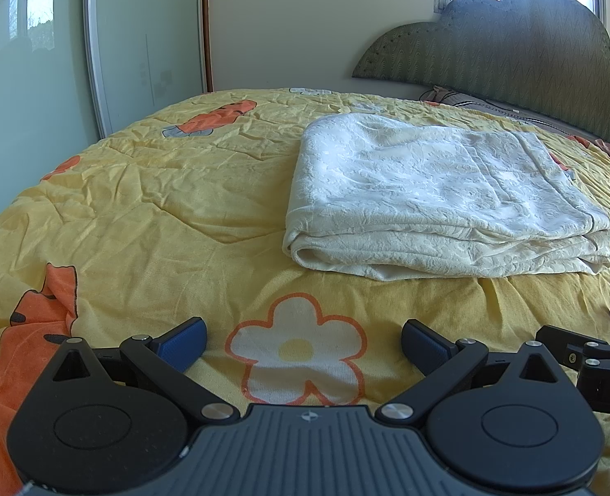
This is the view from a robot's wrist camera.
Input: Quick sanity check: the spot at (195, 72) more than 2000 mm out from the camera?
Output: no
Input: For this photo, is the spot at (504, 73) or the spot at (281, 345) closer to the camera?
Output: I'd say the spot at (281, 345).
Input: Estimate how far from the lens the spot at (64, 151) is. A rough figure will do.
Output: That's 656 mm.
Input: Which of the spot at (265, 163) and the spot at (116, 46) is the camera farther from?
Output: Farther: the spot at (116, 46)
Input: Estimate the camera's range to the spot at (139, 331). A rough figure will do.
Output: 141 mm or so.
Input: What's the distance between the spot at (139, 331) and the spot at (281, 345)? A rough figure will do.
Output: It comes to 76 mm.
